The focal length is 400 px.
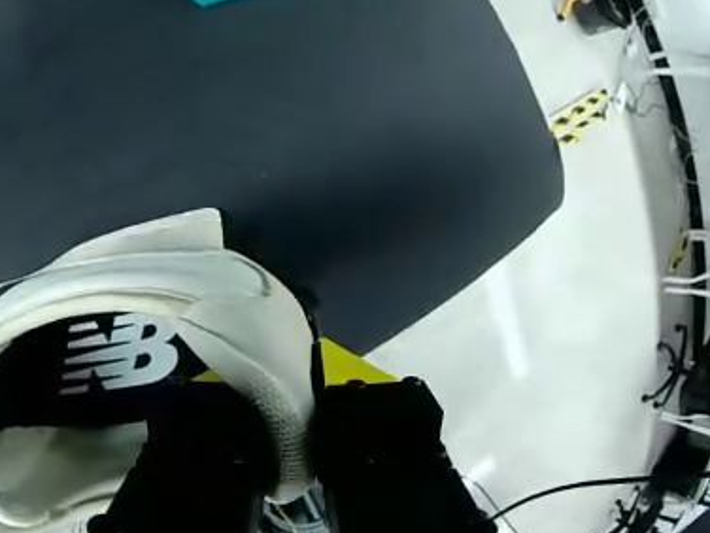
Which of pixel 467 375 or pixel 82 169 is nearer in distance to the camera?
pixel 82 169

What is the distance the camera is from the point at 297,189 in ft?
1.266

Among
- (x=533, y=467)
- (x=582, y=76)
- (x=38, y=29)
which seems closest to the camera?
(x=38, y=29)

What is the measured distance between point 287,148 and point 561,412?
213.0 cm

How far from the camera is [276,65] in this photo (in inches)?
14.20

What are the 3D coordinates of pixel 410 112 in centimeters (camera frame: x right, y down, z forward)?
(6.6, -17.1, 42.5)

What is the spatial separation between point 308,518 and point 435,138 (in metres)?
1.074

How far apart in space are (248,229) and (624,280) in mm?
2304

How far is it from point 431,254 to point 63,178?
0.400 m

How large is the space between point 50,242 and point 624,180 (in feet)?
7.968

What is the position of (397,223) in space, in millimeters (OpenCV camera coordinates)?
(46, -46, 434)

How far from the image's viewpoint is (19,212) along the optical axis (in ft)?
0.925

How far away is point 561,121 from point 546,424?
1492 millimetres

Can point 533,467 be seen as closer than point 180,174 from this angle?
No

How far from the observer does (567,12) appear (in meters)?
1.527

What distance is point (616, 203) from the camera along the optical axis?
6.004 feet

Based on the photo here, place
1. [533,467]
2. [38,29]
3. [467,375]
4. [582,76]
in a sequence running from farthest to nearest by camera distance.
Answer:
[533,467] → [582,76] → [467,375] → [38,29]

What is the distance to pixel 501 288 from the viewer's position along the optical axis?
5.033 ft

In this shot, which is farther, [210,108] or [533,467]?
[533,467]

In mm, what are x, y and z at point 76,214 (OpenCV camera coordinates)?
(-259, -40, 306)

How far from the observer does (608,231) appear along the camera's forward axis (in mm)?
1818

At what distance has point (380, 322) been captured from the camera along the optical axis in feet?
1.452

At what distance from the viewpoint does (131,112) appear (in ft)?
1.028
